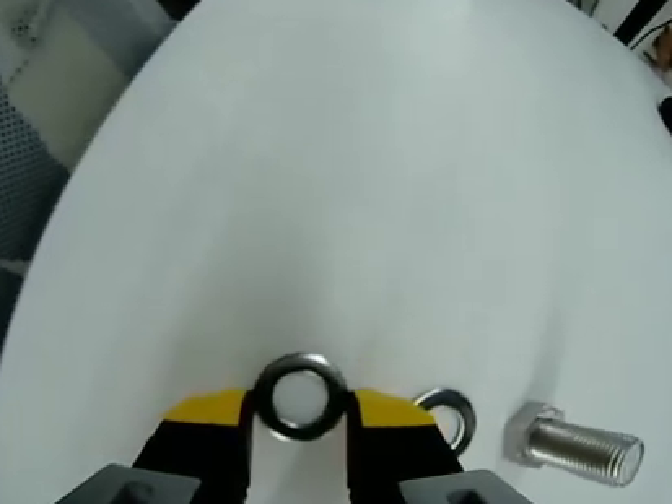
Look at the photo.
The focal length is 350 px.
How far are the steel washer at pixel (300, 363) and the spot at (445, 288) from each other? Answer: 6.6 cm.
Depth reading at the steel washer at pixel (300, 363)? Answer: 12.4 cm.
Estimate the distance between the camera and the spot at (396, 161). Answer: 15.0 cm.
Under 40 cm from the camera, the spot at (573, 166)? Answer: Yes.
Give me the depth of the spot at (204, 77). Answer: 15.0 cm.
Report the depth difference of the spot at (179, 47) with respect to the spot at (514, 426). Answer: 2.6 cm.
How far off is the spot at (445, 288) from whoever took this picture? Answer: 13.9 cm.
